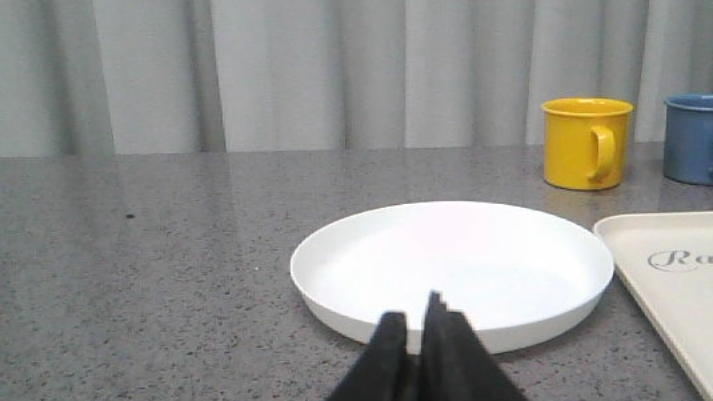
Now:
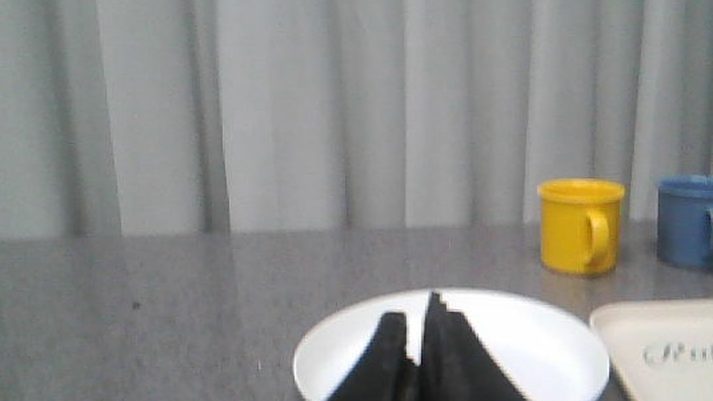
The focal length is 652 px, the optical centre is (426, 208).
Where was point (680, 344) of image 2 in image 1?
[685, 251]
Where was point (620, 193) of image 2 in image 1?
[627, 110]
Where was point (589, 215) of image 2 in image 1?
[595, 130]
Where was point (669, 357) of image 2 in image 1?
[674, 262]
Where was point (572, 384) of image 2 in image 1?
[575, 285]
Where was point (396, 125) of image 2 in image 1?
[396, 42]
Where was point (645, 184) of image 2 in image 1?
[652, 106]
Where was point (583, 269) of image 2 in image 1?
[586, 185]
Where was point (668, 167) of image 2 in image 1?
[676, 87]
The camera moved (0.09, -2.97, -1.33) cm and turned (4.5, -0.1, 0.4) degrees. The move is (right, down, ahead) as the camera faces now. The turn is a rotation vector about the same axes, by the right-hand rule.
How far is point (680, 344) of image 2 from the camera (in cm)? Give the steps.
In image 1: (685, 251)
Lens distortion: small
With the camera's turn undone = (685, 251) rotated by (-4.5, 0.1, -0.4) degrees = (689, 301)
Parallax in y = 301 - 344 = -43 px
Pixels from centre = 301 - 208 = 93 px
Depth = (focal length × move down - pixels from centre × move ahead) / parallax = (652 × (-2.97) - 93 × (-1.33)) / (-43) = (-1936.44 - (-123.69)) / (-43) = -1812.75 / (-43) = 42.2 cm
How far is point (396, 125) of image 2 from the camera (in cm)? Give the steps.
In image 1: (396, 42)
Lens distortion: small
With the camera's turn undone = (396, 42) rotated by (-4.5, 0.1, -0.4) degrees = (397, 96)
Parallax in y = 96 - 125 = -29 px
Pixels from centre = 96 - 208 = -112 px
Depth = (focal length × move down - pixels from centre × move ahead) / parallax = (652 × (-2.97) - (-112) × (-1.33)) / (-29) = (-1936.44 - 148.96) / (-29) = -2085.4 / (-29) = 71.9 cm
